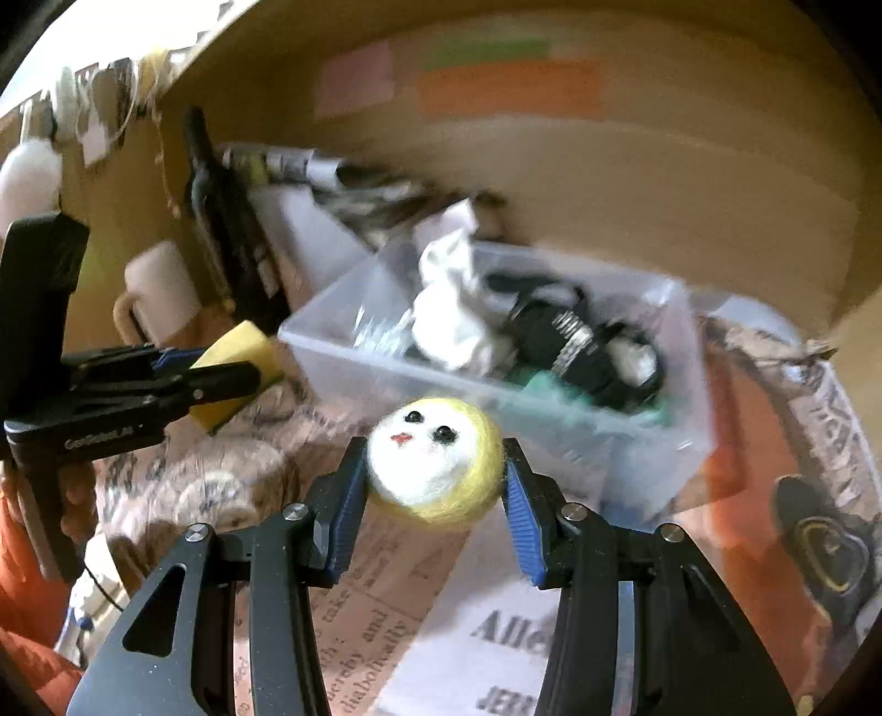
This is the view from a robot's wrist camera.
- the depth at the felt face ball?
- 96 millimetres
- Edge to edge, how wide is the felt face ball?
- 42 millimetres
